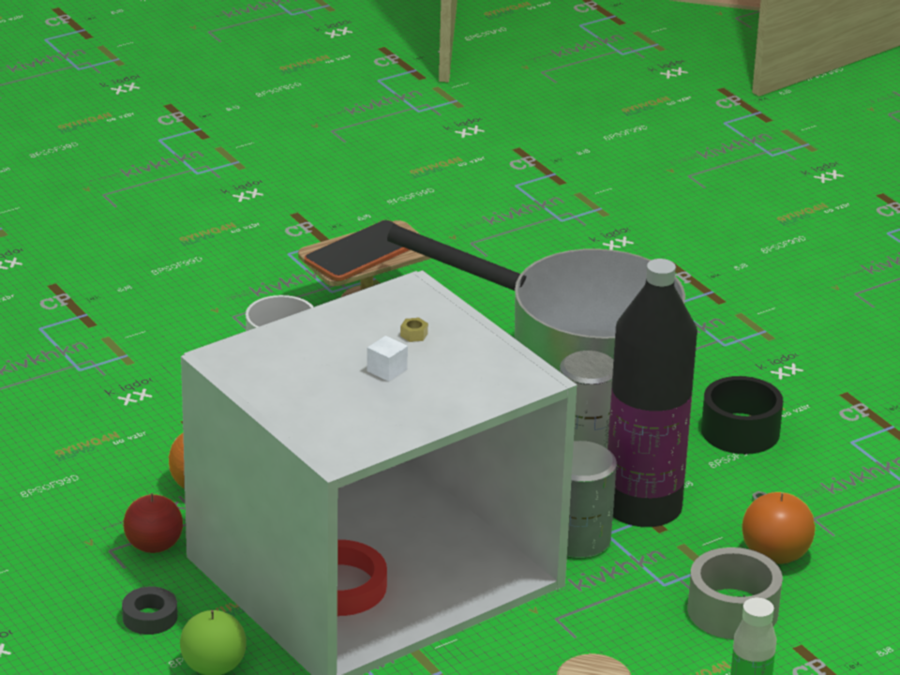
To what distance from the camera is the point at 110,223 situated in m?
3.714

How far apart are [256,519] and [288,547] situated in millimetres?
59

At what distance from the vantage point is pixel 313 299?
357.0cm

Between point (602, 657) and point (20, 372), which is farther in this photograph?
point (20, 372)

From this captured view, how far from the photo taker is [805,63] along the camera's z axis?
408.2 cm

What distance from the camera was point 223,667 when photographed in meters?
2.924

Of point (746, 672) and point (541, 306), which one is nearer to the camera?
point (746, 672)

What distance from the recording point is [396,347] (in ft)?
9.680

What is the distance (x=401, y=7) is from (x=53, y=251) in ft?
2.767

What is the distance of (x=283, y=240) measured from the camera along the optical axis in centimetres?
368.9

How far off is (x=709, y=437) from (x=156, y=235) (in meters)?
0.808

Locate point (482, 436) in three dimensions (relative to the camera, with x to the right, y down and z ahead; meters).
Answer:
(0.035, 0.107, 3.117)

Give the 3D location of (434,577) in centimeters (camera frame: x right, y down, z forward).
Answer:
(-1.7, 25.7, 308.0)

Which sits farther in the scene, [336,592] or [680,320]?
[680,320]

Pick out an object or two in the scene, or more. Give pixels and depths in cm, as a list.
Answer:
- phone (355,252): 350.4 cm
- nut (413,329): 301.0 cm

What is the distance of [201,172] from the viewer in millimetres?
3834

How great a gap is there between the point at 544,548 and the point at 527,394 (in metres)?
0.223

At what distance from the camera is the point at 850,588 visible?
3.102m
